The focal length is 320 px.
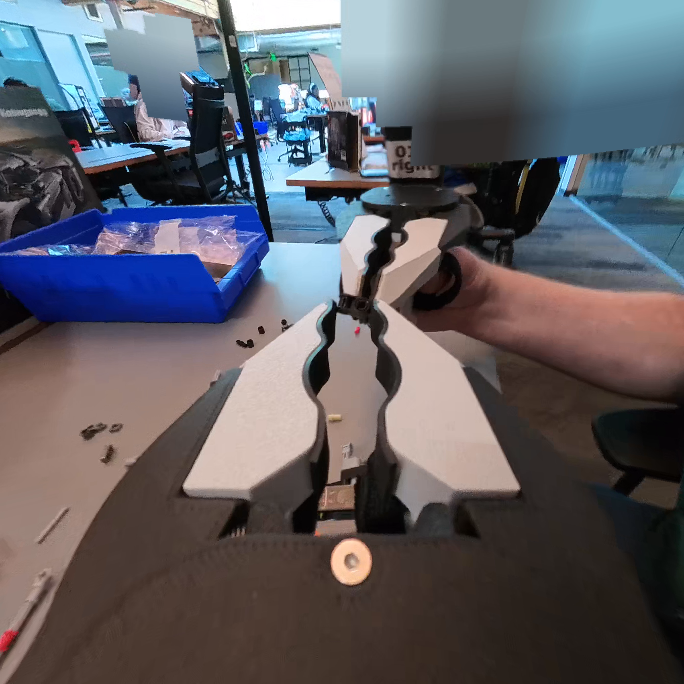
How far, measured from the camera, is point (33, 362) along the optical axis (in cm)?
39.5

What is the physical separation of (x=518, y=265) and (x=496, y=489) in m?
2.54

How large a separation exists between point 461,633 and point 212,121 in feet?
8.93

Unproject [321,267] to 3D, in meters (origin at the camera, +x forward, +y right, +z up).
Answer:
(0.570, -0.033, 0.133)

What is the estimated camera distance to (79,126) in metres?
3.22

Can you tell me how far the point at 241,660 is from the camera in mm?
41

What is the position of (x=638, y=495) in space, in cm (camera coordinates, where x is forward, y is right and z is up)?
(91.7, 87.1, -44.6)

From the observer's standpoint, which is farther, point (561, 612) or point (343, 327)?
point (343, 327)

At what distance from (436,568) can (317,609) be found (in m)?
0.02

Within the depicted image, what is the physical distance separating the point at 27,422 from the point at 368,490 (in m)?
0.33

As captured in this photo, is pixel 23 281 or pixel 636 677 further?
pixel 23 281

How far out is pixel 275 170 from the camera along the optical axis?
491.1cm

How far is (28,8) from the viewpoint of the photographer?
16.428ft

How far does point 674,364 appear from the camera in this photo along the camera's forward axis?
274 mm

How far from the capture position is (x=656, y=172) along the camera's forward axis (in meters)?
3.25

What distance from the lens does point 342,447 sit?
255mm

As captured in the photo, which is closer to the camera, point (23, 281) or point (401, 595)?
point (401, 595)

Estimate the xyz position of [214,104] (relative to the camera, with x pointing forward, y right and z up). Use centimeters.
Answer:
(204.4, -79.0, 149.7)

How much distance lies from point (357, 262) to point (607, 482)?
4.099 ft

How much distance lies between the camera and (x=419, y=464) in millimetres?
67

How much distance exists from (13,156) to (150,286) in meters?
0.28
